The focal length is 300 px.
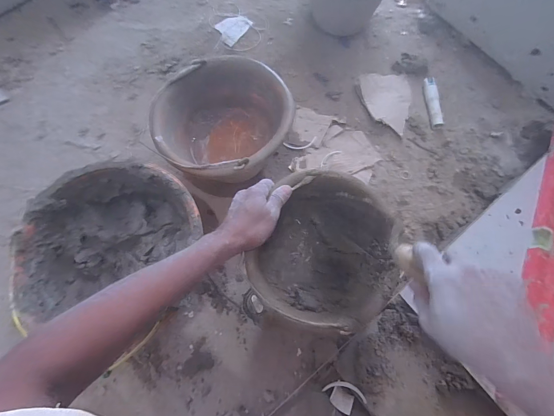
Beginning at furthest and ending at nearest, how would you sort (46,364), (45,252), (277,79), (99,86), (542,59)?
(99,86), (542,59), (277,79), (45,252), (46,364)

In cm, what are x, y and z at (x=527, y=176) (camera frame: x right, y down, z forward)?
(52.1, -6.6, 61.9)

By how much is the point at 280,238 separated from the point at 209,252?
205 mm

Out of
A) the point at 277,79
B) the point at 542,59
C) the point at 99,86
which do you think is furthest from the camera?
the point at 99,86

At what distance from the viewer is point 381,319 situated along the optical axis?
1.844 ft

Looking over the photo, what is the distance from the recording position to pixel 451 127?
716mm

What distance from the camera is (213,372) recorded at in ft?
1.913

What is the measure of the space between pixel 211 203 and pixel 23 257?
34.1cm

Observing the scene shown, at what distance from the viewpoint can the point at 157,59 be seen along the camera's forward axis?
0.804 metres

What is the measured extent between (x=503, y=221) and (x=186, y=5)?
3.090 feet

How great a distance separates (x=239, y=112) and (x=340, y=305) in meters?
0.438

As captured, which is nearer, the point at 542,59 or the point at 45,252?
the point at 45,252

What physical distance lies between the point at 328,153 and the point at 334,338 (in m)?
0.407

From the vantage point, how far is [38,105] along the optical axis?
76.9cm

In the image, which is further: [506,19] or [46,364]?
[506,19]

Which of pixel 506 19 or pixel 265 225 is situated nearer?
pixel 265 225

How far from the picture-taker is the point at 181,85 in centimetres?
59.0

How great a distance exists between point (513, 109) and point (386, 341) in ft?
2.242

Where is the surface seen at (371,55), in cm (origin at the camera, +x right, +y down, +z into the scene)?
(25.0, -40.1, 79.2)

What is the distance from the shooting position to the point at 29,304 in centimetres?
44.2

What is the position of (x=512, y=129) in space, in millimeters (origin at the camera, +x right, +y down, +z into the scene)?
(592, -196, 747)

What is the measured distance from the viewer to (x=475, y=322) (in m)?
0.255

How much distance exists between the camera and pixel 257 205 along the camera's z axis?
0.410 meters
